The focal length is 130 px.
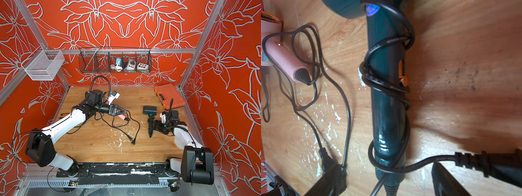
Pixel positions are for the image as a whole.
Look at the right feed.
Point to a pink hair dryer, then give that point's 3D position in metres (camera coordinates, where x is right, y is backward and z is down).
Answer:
(261, 38), at (-0.304, -0.281, -0.129)

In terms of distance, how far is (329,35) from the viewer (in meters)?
0.212

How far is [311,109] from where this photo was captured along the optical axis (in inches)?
10.77

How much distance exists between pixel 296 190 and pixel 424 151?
46.6cm

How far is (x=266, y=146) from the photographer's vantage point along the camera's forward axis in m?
0.545

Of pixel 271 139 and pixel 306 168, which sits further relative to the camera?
pixel 271 139

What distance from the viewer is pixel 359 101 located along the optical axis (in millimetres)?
188

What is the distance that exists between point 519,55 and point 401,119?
0.326 ft

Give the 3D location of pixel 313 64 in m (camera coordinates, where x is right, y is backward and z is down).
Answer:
(-0.154, -0.239, -0.061)

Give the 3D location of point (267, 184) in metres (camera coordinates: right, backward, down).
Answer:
(-0.633, -0.612, 0.410)

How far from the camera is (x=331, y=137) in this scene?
0.241 meters

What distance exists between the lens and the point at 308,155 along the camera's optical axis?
0.308 m

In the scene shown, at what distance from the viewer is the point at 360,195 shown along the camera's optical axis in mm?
210

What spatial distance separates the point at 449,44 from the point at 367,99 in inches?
4.60

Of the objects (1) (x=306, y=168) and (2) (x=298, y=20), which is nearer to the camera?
(2) (x=298, y=20)

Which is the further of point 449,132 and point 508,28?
point 449,132

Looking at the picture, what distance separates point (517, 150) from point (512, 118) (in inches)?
0.90

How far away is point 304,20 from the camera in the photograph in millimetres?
255
